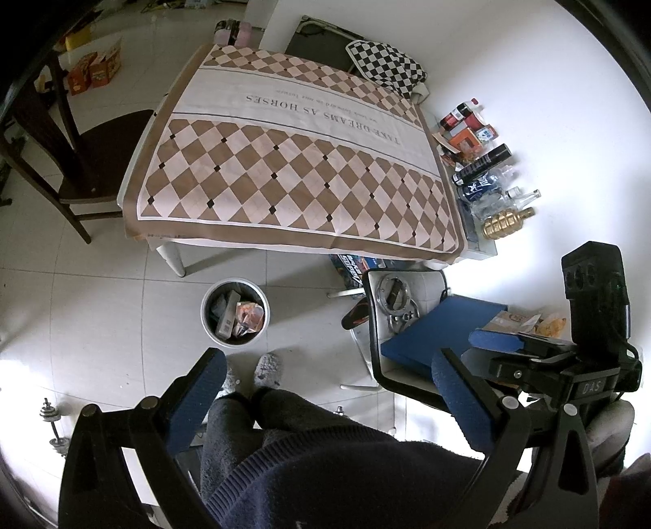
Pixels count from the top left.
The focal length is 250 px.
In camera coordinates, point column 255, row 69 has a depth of 0.517 metres.
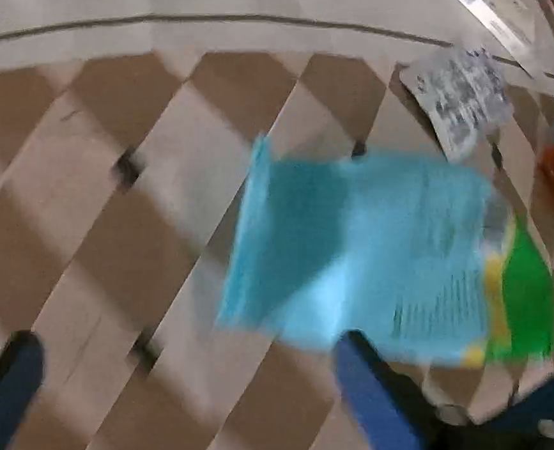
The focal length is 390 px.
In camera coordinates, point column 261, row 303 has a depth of 0.151 metres.
